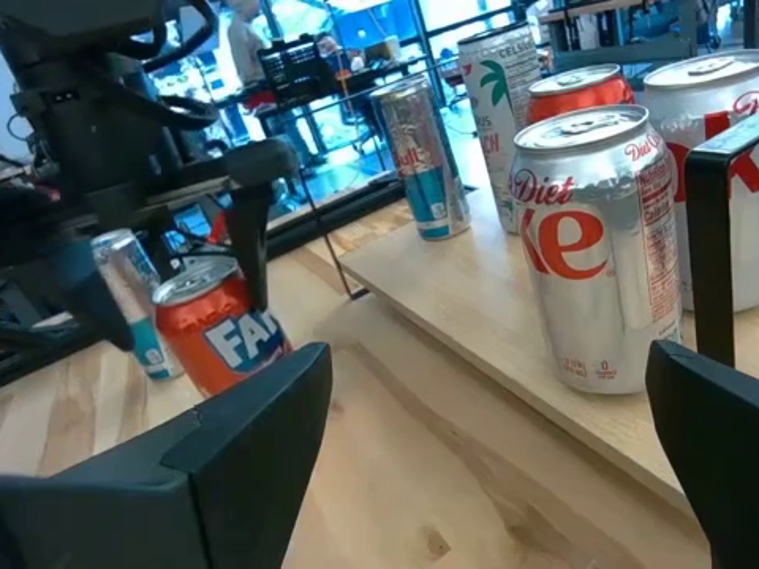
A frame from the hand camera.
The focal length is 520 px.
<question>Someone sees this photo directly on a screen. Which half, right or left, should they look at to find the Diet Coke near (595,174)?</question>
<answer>Right.</answer>
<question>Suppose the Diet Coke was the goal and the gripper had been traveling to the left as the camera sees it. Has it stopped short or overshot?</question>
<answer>Overshot.</answer>
